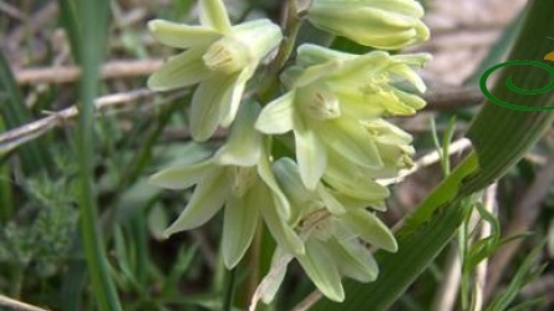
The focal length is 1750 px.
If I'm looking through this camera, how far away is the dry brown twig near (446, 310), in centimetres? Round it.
Roughly 36cm.

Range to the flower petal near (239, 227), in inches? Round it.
Somewhere near 11in.

